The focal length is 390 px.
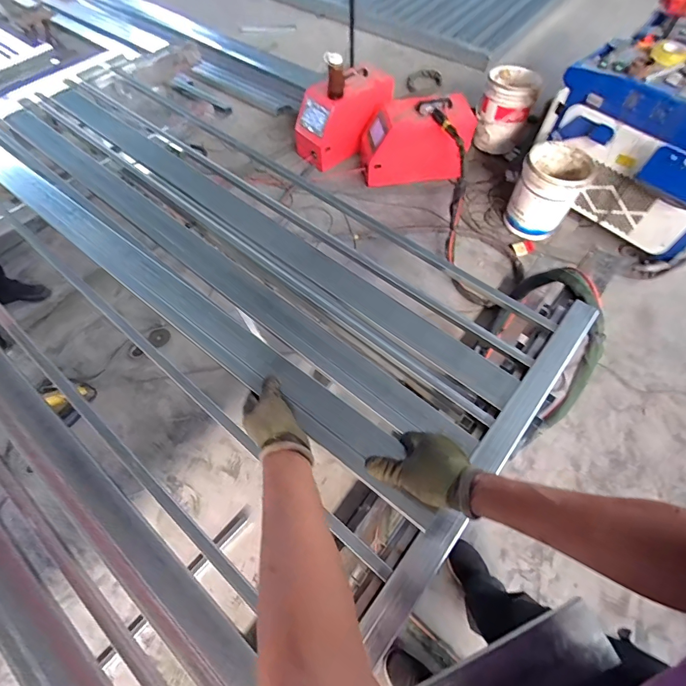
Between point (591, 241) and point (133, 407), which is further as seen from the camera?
point (591, 241)

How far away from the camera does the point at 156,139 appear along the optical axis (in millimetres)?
1185

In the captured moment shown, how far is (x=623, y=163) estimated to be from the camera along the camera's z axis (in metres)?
1.757

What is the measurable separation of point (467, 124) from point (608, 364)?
159.6 centimetres

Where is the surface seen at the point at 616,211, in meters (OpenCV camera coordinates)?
(1.328, -0.640, 1.900)

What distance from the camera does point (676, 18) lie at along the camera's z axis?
1644 mm

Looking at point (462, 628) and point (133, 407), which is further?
point (133, 407)

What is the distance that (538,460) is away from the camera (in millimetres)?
1486

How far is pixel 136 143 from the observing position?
113.9 centimetres

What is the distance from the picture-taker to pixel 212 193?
3.362 ft

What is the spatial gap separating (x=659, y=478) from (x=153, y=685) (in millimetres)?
1681

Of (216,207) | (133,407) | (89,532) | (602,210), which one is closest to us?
(89,532)

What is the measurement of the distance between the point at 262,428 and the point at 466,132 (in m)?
2.485

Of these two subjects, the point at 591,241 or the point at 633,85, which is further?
the point at 591,241

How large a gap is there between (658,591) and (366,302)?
0.629 metres

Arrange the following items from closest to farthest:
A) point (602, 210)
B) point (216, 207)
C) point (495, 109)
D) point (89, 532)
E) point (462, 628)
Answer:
point (89, 532)
point (216, 207)
point (462, 628)
point (602, 210)
point (495, 109)

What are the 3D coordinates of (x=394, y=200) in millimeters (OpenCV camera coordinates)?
(290, -804, 2213)

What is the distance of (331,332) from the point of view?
101.9 cm

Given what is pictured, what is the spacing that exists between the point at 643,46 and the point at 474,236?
100.0 cm

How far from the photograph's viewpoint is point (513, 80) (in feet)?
7.259

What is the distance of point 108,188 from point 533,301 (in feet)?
5.499

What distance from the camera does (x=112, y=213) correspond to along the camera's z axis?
3.297ft

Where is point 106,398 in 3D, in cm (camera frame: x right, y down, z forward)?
(-95.8, 22.4, 158.5)
